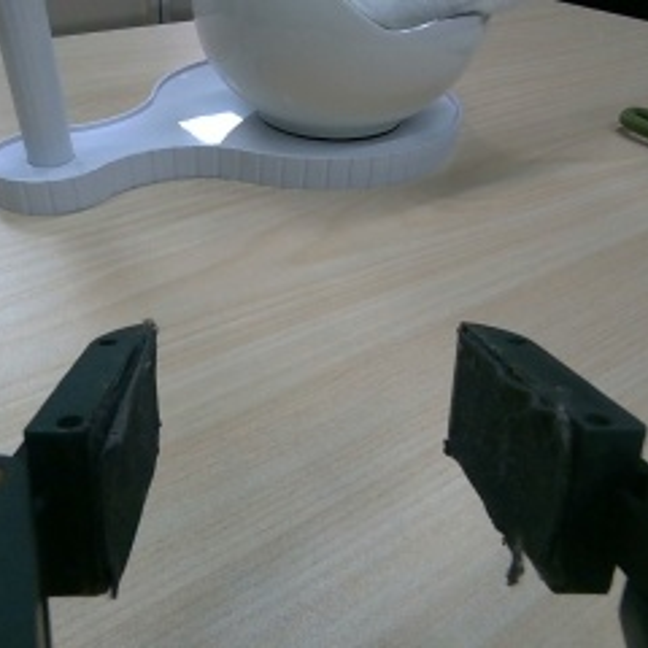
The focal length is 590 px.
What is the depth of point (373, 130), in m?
0.271
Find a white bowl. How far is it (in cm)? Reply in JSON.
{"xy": [336, 74], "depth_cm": 23.4}
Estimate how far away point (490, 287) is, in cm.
21.5
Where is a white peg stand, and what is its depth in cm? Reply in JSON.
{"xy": [193, 133], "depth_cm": 27.9}
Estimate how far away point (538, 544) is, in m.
0.075
